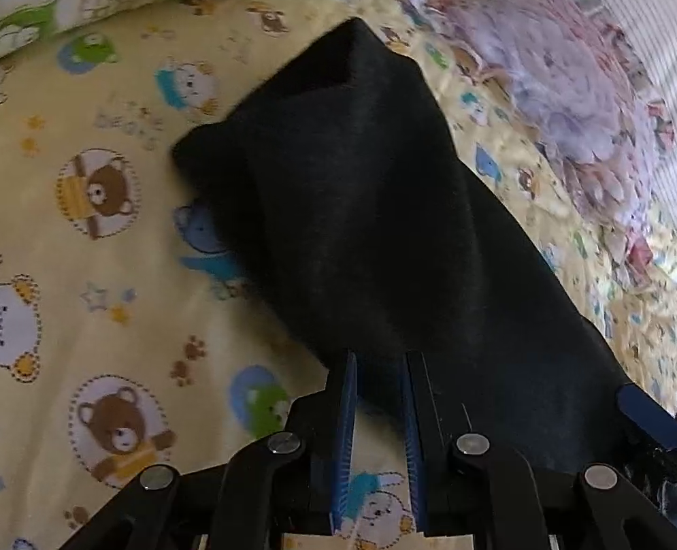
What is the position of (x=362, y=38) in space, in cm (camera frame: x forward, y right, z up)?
(15.2, 0.8, 9.6)

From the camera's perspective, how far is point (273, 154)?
0.122 meters

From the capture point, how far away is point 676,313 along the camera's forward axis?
527 millimetres

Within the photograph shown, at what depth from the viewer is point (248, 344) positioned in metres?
0.137

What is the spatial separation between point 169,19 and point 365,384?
0.618ft

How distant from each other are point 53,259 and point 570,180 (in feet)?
1.462

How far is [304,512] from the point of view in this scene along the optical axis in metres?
0.065

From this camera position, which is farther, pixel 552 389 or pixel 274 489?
pixel 552 389

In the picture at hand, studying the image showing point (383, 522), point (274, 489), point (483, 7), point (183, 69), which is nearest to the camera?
point (274, 489)

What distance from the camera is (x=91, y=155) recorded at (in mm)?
125

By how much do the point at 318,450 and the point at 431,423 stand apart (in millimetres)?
25

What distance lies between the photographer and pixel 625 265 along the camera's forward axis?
0.451m

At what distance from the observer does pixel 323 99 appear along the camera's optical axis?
12.8 cm

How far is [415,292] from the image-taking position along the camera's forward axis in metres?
0.153

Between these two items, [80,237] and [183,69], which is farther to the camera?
[183,69]

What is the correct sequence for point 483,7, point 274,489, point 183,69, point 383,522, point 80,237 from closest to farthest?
point 274,489
point 80,237
point 383,522
point 183,69
point 483,7

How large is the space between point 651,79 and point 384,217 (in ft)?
1.963

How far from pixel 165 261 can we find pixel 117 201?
0.088ft

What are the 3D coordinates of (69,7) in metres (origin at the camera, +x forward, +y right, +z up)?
(0.109, -0.104, 0.096)

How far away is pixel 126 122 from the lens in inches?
5.42

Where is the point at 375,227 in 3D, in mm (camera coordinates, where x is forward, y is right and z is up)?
(147, 13, 17)

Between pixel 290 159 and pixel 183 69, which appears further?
pixel 183 69

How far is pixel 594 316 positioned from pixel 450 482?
0.338 meters
